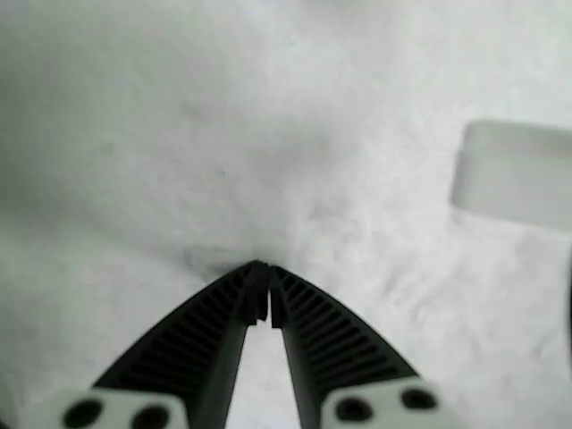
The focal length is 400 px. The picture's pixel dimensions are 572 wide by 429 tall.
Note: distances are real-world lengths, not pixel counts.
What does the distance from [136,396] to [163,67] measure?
0.11 metres

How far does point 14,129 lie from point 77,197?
0.108 ft

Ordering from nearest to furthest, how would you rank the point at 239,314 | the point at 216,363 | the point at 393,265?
1. the point at 216,363
2. the point at 239,314
3. the point at 393,265

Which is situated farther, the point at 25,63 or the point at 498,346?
the point at 498,346

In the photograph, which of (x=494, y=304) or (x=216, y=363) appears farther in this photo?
(x=494, y=304)

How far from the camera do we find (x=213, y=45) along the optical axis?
13.6 centimetres

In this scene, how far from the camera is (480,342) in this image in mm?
192

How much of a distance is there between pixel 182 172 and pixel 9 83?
6.7cm

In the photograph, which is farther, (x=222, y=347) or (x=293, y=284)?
(x=293, y=284)

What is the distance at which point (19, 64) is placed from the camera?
14.0cm

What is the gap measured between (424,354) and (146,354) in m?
0.15

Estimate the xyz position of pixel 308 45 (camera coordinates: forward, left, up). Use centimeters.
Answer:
(13.6, -0.8, 5.7)

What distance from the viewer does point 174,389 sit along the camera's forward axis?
0.08m

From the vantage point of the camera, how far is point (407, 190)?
6.24 inches

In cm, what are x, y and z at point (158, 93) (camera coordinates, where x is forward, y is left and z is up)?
(14.4, 4.5, 4.3)

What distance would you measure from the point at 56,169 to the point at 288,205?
0.299 ft

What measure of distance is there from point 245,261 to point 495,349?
0.13 metres

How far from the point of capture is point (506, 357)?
0.20 metres

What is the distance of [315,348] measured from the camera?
94 mm

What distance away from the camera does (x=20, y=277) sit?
7.05 inches

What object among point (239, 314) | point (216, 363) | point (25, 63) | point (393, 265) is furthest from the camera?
point (393, 265)

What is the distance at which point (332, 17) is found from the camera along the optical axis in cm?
13.2

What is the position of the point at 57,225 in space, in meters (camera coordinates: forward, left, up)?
(0.168, 0.095, -0.004)
